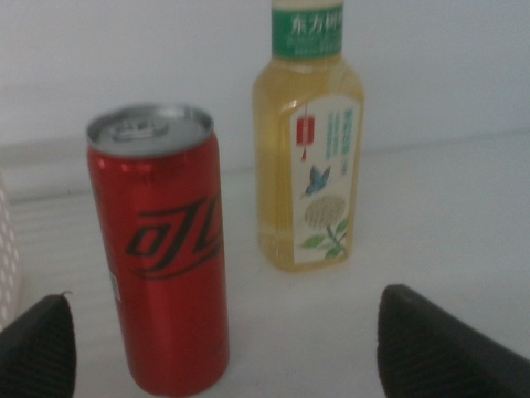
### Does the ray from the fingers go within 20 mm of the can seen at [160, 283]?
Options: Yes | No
No

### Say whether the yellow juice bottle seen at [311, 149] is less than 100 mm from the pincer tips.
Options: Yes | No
No

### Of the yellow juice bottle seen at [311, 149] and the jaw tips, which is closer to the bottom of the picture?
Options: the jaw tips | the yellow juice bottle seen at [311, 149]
the jaw tips

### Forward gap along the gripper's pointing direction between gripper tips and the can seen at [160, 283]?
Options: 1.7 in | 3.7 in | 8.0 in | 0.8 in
3.7 in

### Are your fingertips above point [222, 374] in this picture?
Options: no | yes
yes

